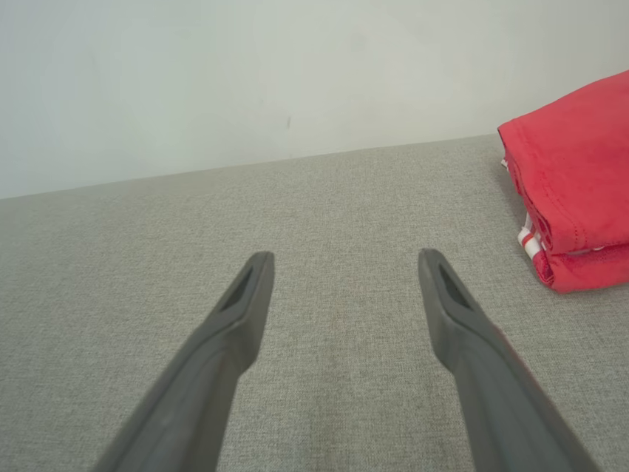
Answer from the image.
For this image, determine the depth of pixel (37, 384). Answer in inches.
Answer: 9.2 inches
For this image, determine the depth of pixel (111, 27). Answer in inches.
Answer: 21.8 inches
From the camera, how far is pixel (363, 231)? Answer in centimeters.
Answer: 28.6 centimeters
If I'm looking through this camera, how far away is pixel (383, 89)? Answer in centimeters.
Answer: 55.2 centimeters
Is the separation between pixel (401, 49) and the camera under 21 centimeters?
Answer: Nope
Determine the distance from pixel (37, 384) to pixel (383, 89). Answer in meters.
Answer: 0.525 meters
